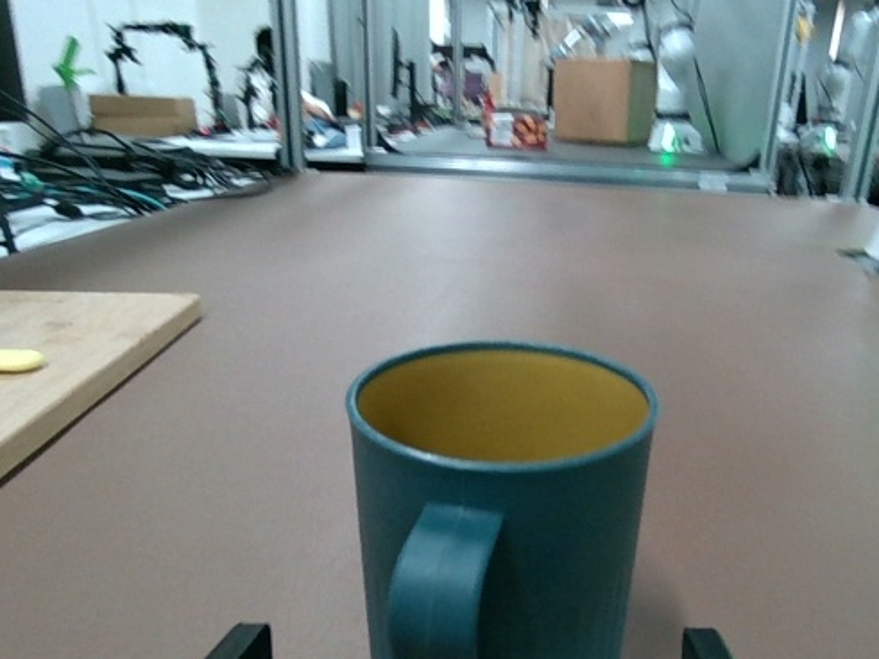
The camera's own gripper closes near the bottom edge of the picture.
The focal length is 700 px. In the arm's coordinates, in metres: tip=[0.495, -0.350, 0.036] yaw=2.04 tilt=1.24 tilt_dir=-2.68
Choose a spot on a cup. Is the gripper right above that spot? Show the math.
Cup: at (543, 468)
Where the gripper would land: (479, 639)
Offset right in the image ≈ 0.014 m
Offset up in the image ≈ 0.003 m
Image right, in the arm's axes = (cos(yaw), sin(yaw)) = (cos(2.04), sin(2.04)) = (-0.452, 0.892)
Image up, in the arm's axes = (-sin(yaw), cos(yaw)) = (-0.892, -0.452)
Move = offset right × image right + offset up × image up = 0.014 × (-0.452, 0.892) + 0.003 × (-0.892, -0.452) = (-0.009, 0.011) m
New position = tip + move = (0.495, -0.350) + (-0.009, 0.011) = (0.486, -0.339) m
Length of the move = √((-0.009)² + 0.011²) = 0.014 m
Lined up (within 0.02 m)? 0.014 < 0.02, so yes
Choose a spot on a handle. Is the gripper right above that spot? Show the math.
Handle: at (443, 561)
Where the gripper would land: (479, 639)
Offset right in the image ≈ -0.006 m
Offset up in the image ≈ -0.015 m, ignoring height (the point only appears above the landing spot because of the viewpoint)
Image right, in the arm's axes = (cos(yaw), sin(yaw)) = (cos(2.04), sin(2.04)) = (-0.452, 0.892)
Image up, in the arm's axes = (-sin(yaw), cos(yaw)) = (-0.892, -0.452)
Move = offset right × image right + offset up × image up = -0.006 × (-0.452, 0.892) + (-0.015) × (-0.892, -0.452) = (0.016, 0.001) m
New position = tip + move = (0.495, -0.350) + (0.016, 0.001) = (0.511, -0.349) m
Length of the move = √(0.016² + 0.001²) = 0.016 m
Lined up (within 0.02 m)? 0.016 < 0.02, so yes
